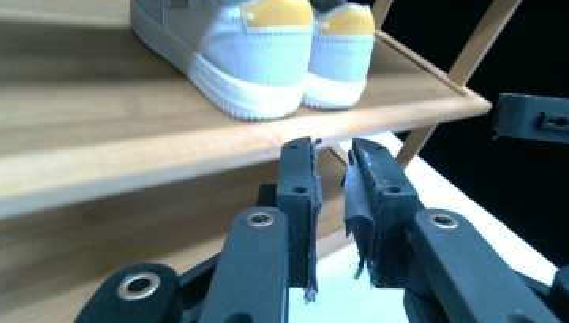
camera to pixel (195, 84) distance pls
Answer in a sentence.
=> The scene depth at pixel (195, 84) is 214 mm.
Between pixel (307, 258) and pixel (223, 263), how far is it? Answer in a sentence.
=> Taking depth into account, pixel (223, 263) and pixel (307, 258) are 29 mm apart.
Out of pixel (223, 263) and pixel (68, 176), which is closer in? Answer in a sentence.
=> Between pixel (223, 263) and pixel (68, 176), the lens is nearest to pixel (223, 263).
